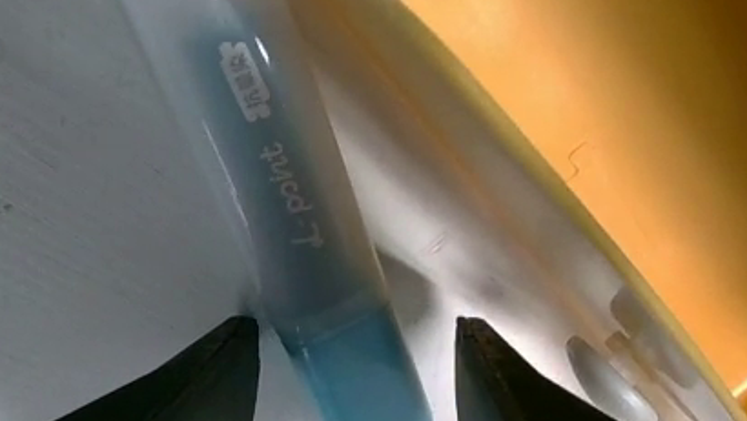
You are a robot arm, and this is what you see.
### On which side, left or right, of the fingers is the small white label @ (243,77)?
Left

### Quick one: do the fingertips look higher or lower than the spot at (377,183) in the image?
Lower

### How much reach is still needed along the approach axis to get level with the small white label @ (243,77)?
15 millimetres

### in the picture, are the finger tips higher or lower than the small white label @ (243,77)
Lower

